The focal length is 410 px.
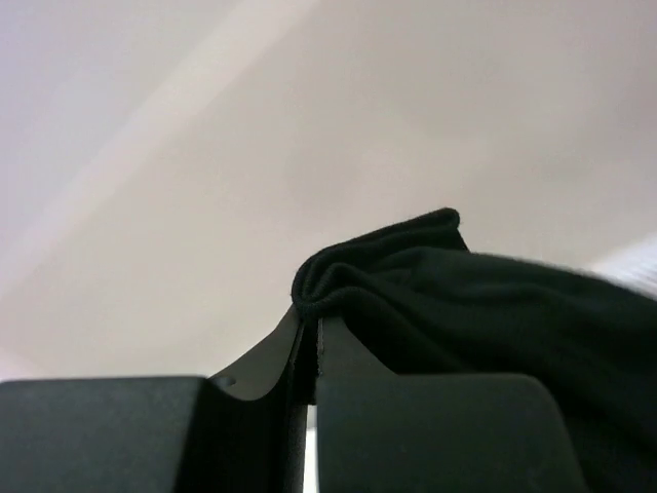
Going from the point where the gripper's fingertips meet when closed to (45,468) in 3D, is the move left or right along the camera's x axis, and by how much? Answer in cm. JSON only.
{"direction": "left", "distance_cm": 1.6}

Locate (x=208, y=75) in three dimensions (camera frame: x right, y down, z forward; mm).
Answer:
(-120, -173, 398)

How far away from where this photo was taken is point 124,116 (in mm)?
436

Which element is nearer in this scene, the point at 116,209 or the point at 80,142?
the point at 80,142

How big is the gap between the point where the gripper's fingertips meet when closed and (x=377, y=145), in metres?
0.30

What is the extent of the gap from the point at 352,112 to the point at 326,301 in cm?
31.7

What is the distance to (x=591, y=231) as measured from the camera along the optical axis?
459 mm

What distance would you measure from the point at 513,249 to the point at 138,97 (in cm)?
45.7

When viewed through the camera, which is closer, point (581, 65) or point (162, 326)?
point (581, 65)

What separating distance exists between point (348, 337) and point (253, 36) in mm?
355

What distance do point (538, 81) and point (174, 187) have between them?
0.40 meters

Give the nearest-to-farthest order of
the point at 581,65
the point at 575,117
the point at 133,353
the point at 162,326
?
the point at 581,65, the point at 575,117, the point at 162,326, the point at 133,353

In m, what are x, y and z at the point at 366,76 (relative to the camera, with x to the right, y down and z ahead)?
(0.035, -0.163, 0.379)

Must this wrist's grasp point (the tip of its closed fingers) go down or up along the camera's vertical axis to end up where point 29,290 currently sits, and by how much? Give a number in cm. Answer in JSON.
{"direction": "down", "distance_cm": 4.5}

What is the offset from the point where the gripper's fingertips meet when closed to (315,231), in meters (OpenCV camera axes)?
(-0.013, -0.042, 0.350)

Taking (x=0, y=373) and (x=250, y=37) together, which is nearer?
(x=250, y=37)

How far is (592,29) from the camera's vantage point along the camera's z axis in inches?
13.18

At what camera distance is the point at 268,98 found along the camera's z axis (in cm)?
40.3

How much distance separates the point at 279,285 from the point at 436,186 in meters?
0.25

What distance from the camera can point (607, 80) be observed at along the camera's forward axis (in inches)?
14.11

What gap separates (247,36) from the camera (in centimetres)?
37.1

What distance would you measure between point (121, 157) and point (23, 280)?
13.01 inches

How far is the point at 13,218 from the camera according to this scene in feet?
1.81

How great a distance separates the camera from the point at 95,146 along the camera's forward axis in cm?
46.5

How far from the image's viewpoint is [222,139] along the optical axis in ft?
1.43

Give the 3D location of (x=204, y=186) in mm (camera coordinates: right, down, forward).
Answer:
(-148, -75, 477)

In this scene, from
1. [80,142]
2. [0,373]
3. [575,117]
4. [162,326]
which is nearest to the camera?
[575,117]
